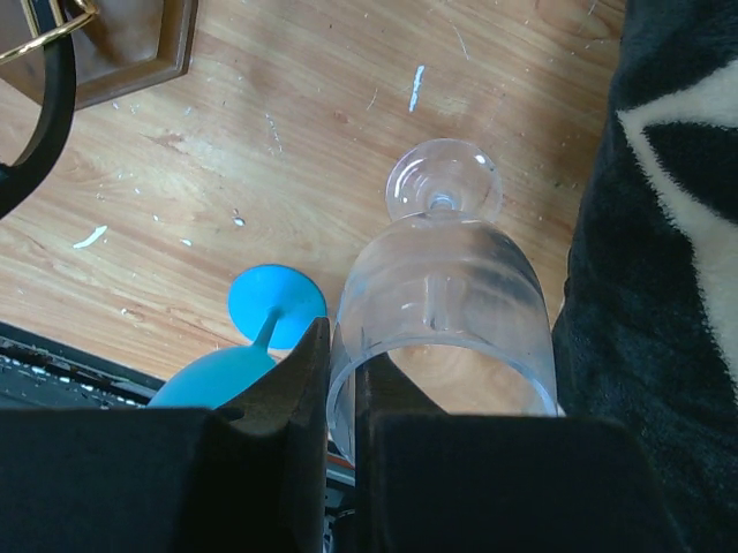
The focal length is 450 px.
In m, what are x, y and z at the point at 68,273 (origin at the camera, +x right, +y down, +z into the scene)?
(-0.226, 0.000, 0.338)

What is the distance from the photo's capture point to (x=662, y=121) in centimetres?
14.5

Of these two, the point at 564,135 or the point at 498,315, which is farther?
the point at 564,135

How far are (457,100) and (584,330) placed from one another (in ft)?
0.486

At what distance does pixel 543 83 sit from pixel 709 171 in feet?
0.494

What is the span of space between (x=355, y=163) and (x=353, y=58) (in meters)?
0.061

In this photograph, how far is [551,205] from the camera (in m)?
0.290

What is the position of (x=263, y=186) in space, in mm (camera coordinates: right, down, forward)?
(-67, -58, 296)

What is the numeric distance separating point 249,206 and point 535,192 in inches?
7.41

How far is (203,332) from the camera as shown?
1.167 feet

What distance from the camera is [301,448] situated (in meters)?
0.070

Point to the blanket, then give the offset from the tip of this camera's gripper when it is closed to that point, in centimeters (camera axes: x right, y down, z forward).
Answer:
(669,288), offset (10.8, -1.4, 0.0)

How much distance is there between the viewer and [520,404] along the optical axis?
12.2 cm

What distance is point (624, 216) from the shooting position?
169mm

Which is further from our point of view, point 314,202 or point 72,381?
point 72,381

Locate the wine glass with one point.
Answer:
(444, 288)

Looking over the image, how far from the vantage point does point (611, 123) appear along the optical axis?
186 mm

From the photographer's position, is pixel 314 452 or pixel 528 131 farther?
pixel 528 131

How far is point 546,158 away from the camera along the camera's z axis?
276mm
